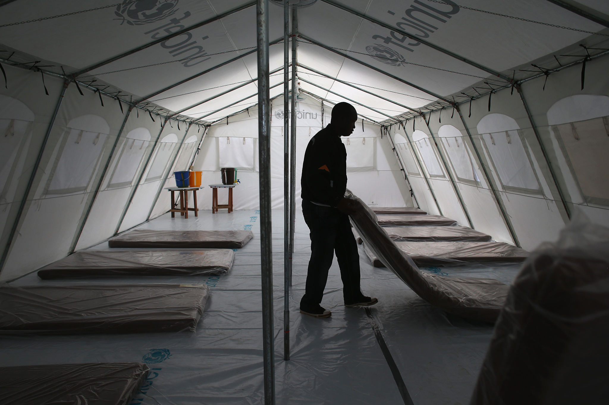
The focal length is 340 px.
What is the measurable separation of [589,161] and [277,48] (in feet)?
13.0

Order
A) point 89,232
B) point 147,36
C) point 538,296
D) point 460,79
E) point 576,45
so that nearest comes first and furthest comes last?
1. point 538,296
2. point 576,45
3. point 147,36
4. point 460,79
5. point 89,232

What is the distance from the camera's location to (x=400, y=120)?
683cm

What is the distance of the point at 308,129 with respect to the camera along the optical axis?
28.3ft

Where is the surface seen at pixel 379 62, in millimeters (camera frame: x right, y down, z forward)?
(875, -1628, 3975)

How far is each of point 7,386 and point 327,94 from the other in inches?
277

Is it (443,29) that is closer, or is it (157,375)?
(157,375)

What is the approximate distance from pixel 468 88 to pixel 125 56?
3.52 metres

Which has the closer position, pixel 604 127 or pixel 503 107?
pixel 604 127

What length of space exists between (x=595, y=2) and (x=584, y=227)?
191 cm

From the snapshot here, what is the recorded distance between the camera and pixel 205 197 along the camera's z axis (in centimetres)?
852

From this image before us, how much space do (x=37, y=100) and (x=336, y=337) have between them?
3109 mm

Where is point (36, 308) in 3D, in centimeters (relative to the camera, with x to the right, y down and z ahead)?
(-193, 76, 246)

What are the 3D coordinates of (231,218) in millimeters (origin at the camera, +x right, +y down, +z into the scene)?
(-1546, 337, 7219)

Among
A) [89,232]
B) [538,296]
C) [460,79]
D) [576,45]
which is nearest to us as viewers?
[538,296]

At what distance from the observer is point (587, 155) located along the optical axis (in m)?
2.88

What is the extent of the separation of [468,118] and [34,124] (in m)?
4.74

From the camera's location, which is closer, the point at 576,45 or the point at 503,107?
the point at 576,45

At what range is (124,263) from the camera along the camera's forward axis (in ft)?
11.9

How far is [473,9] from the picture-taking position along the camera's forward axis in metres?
2.29

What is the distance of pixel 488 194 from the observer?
4809 millimetres

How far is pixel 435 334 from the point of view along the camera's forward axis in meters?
2.27

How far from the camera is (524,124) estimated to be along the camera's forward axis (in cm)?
345
